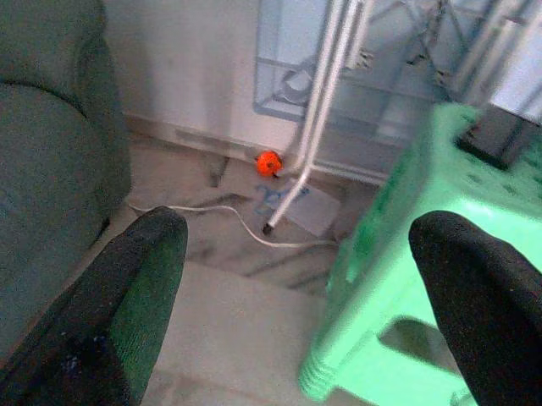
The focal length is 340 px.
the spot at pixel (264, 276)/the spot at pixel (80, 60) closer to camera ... spot at pixel (80, 60)
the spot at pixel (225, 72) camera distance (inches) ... 40.9
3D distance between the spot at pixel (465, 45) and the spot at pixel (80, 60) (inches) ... 31.8
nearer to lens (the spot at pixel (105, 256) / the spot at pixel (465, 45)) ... spot at pixel (105, 256)
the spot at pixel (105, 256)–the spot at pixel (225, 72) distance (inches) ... 41.5
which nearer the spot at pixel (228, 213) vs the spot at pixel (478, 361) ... spot at pixel (478, 361)
